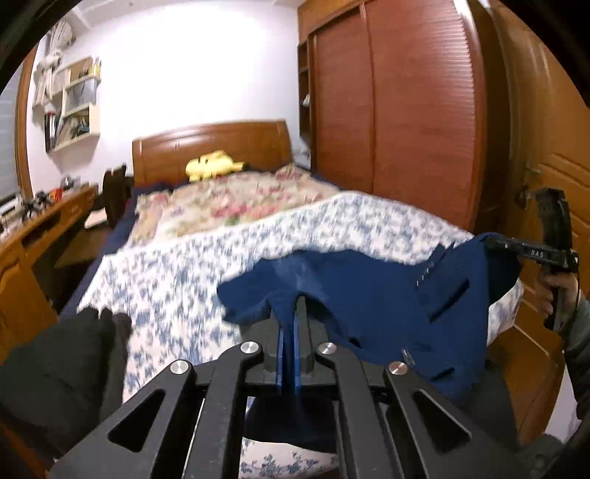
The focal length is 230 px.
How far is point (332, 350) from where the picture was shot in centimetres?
7.8

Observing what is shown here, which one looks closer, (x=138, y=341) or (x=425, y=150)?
(x=138, y=341)

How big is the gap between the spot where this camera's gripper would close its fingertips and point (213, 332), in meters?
0.364

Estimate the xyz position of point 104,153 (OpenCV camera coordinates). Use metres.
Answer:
(-1.565, -0.814, 1.321)

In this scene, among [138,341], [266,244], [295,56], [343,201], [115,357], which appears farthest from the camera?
[295,56]

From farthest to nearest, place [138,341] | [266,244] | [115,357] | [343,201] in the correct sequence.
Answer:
[343,201], [266,244], [138,341], [115,357]

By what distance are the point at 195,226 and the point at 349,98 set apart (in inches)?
47.33

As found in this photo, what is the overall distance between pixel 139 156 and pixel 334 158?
60.39 inches

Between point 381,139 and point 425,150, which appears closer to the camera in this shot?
point 425,150

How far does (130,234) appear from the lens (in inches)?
35.24

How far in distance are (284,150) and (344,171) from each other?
0.728 meters

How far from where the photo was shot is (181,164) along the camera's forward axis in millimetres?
1581

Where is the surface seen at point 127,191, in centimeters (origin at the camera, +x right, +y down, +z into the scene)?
(-115.6, -41.0, 129.6)

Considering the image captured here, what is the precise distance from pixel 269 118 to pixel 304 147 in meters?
0.445

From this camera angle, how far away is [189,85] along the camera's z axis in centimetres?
140.1

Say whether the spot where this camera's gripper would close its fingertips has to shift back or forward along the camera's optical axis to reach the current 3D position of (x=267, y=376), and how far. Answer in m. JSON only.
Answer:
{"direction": "back", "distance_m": 0.059}

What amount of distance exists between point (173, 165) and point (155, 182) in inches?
8.77

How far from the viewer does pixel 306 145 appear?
2022 mm

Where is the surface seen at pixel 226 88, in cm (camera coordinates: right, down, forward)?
(-53.5, -137.7, 154.0)

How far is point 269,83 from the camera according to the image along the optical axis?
165.5 cm

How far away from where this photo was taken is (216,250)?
2.435 feet

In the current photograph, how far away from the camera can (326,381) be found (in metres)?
0.068

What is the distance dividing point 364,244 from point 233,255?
0.431m

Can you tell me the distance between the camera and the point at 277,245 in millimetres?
762

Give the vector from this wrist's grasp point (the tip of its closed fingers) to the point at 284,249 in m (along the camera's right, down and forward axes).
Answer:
(-0.015, -0.034, 0.608)

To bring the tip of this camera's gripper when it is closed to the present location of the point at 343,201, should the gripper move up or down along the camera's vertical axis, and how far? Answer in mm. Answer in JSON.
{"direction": "up", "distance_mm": 255}

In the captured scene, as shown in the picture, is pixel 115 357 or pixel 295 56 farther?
pixel 295 56
